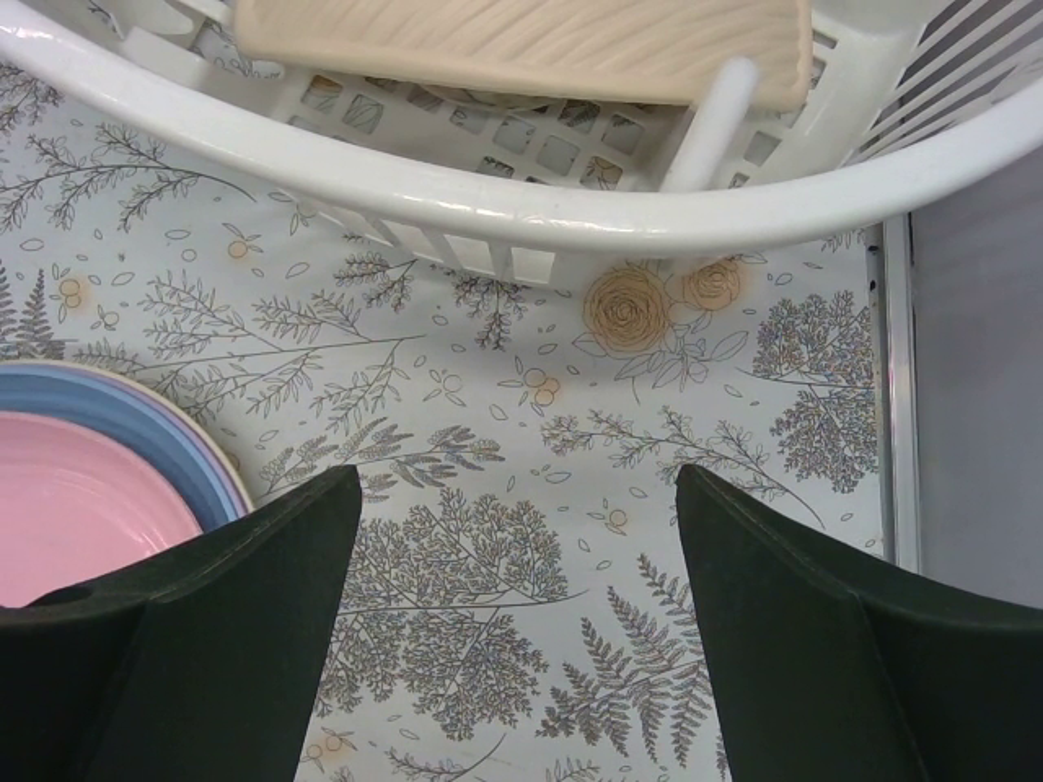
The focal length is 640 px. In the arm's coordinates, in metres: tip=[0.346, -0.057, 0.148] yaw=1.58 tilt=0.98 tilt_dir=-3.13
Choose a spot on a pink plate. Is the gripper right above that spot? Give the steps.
Pink plate: pixel (85, 505)
Spot straight below the gripper: (518, 473)
Gap right in the picture ~ -0.173 m
Gap up in the picture ~ -0.014 m
Picture right, in the arm's axes = (cos(yaw), sin(yaw)) = (cos(1.58), sin(1.58)) = (-0.009, 1.000)
Picture up, in the arm's axes = (-sin(yaw), cos(yaw)) = (-1.000, -0.009)
Move = gap right * picture right + gap up * picture up = -0.173 * (-0.009, 1.000) + (-0.014) * (-1.000, -0.009) = (0.016, -0.173) m
Target = tip + move = (0.346, -0.057) + (0.016, -0.173) = (0.362, -0.230) m
Distance to move = sqrt(0.016**2 + (-0.173)**2) = 0.174 m
Lined up (within 0.02 m)? 0.174 >= 0.02, so no
